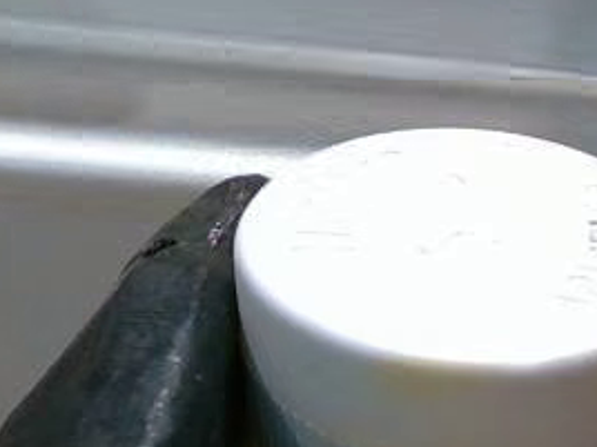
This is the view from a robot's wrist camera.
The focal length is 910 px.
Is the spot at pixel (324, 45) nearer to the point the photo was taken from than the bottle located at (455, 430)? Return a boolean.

False

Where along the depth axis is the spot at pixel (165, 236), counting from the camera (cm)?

Around 8.2 centimetres.

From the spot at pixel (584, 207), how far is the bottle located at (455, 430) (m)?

Around 0.025 metres.

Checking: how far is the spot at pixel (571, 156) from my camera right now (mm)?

Around 85 millimetres.

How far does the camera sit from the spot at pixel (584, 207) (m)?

Around 0.075 metres.

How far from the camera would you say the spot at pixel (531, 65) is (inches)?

Around 14.7 inches.

